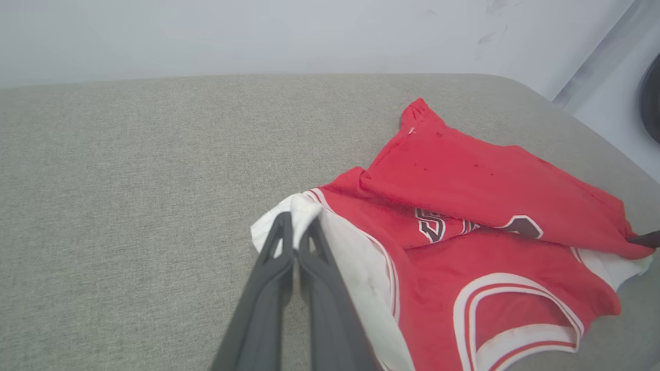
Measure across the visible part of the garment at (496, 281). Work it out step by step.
Physical size ≈ 23.5 cm
Edge pixels: (374, 161), (566, 351)
Size in the image = √((566 - 374)² + (351 - 161)²) = 270 px
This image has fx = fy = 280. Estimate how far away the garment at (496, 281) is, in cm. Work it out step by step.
Depth = focal length × physical size / size in the image = 280 × 23.5 / 270 = 24.4 cm
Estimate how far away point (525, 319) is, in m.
0.229
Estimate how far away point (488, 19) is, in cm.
66.7
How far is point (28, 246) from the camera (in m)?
0.204
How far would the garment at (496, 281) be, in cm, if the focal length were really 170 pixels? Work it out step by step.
Depth = focal length × physical size / size in the image = 170 × 23.5 / 270 = 14.8 cm
